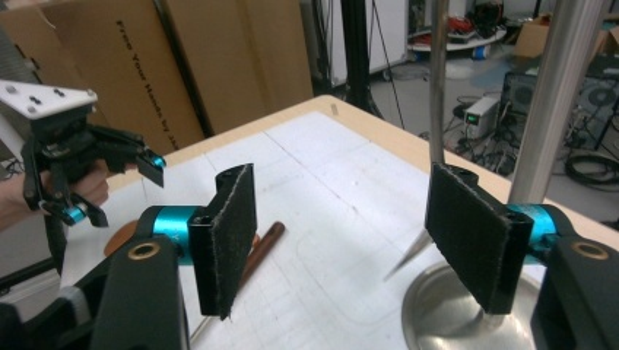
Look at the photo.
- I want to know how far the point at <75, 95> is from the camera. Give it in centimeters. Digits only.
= 32.4
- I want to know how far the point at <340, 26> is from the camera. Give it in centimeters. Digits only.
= 191.9
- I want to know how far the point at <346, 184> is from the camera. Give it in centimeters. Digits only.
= 48.0
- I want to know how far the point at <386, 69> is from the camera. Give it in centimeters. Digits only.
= 254.0
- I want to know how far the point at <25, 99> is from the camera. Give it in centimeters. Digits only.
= 30.0
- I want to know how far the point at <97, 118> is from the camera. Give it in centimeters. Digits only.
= 128.0
